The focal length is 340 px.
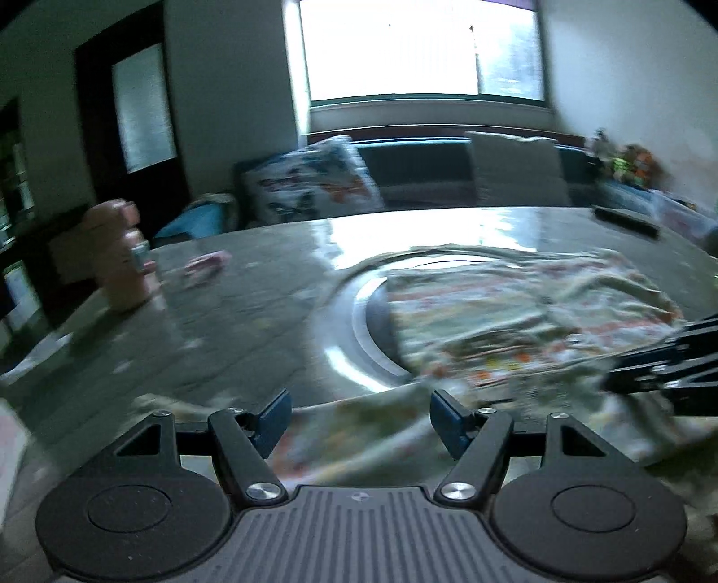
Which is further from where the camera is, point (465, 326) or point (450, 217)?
point (450, 217)

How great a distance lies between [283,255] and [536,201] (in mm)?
1745

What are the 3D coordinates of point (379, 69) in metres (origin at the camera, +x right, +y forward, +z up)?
(0.137, 2.165, 1.985)

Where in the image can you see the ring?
[359,314]

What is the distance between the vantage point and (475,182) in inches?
69.10

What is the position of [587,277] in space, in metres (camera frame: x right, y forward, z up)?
(0.272, 0.337, 0.045)

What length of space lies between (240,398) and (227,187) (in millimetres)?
2010

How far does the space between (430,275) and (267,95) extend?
6.230 feet

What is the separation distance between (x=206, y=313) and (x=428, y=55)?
2.829 meters

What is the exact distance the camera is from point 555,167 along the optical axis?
1.639 m

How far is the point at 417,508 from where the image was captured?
54 mm

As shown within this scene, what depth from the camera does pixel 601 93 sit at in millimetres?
1514

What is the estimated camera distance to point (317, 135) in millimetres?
2054

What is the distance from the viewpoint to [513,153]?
1639 millimetres

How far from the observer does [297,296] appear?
37.7 cm

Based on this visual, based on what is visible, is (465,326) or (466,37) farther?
(466,37)

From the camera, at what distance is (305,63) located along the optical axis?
6.901ft

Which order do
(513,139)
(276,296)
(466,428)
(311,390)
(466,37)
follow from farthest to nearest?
(466,37), (513,139), (276,296), (311,390), (466,428)
